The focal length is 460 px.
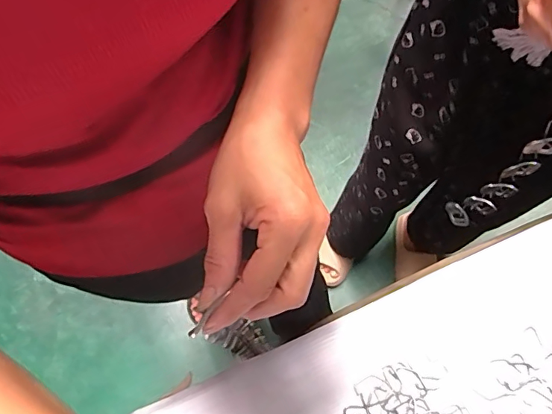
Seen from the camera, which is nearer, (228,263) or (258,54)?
(228,263)

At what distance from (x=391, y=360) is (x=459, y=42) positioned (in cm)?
35.8

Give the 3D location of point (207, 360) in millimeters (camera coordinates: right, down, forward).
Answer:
(-167, 383, 1151)

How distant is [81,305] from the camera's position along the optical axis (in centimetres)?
116.3

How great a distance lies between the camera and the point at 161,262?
38.5 cm

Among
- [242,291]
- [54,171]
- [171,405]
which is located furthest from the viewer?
[171,405]

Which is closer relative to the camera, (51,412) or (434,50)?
(51,412)

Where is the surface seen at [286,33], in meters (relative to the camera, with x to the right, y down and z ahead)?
(0.008, -0.106, 0.290)

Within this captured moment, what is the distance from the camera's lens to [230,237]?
0.259 meters

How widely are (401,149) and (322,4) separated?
15.29 inches

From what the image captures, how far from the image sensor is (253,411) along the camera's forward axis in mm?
395

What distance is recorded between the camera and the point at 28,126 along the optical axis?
8.91 inches

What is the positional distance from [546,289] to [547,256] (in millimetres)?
34

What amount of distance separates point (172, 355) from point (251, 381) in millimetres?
808

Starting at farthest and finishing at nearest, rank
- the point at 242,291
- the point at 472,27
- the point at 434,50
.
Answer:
the point at 434,50, the point at 472,27, the point at 242,291

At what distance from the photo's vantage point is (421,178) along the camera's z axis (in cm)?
68.1

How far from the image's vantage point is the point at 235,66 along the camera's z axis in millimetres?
316

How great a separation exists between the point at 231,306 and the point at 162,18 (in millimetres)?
143

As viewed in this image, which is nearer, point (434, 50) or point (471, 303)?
point (471, 303)

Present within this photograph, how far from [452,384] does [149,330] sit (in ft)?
3.021

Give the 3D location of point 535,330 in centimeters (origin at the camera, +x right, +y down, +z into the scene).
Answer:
(24.4, 11.6, 40.5)

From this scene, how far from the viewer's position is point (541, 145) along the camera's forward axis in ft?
1.406

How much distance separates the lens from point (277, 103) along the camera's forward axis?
0.274m
